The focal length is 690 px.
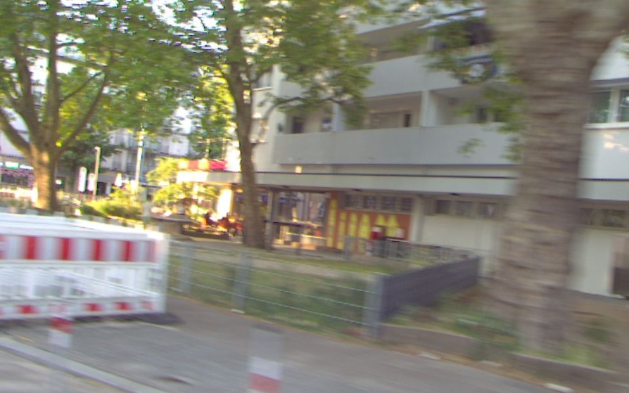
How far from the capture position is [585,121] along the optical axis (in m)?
7.55

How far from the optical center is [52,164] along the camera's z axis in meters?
28.6

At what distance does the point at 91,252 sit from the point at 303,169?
25.6m

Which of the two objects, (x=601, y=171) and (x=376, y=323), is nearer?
(x=376, y=323)

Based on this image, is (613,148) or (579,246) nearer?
(579,246)

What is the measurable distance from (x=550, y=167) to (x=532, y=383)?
2.25 m

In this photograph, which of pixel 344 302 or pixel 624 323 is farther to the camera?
pixel 624 323

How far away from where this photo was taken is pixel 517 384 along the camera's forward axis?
6919mm

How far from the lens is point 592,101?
762 cm

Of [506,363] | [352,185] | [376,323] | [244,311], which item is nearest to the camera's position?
[506,363]

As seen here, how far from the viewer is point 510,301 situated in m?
7.91

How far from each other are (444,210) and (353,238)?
3.87 m

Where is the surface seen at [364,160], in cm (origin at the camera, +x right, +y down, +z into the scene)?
(210, -144, 2946)

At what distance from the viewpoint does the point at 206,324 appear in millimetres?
8881

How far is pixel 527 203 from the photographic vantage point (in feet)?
25.5

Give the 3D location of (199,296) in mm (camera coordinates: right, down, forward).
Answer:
(-1840, 1542, 11097)

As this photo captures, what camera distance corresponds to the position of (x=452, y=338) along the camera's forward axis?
7.94 meters

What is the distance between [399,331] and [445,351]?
675 millimetres

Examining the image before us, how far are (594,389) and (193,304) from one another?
596cm

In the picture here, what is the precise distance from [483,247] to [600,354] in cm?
1630

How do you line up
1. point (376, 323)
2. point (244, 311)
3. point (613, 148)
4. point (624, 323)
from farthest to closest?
point (613, 148)
point (624, 323)
point (244, 311)
point (376, 323)

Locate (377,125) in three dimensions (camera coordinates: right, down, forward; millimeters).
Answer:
(2885, -3080, 31656)

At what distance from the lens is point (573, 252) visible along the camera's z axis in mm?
7733
